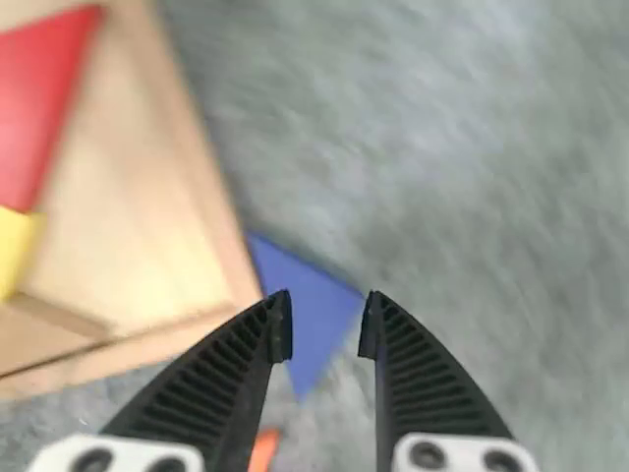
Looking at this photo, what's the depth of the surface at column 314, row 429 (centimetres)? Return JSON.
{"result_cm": 18.2}
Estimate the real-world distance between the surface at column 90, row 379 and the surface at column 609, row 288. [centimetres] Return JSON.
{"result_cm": 19.8}
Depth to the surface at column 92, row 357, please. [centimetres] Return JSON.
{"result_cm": 15.7}
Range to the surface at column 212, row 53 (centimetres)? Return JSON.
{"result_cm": 14.2}
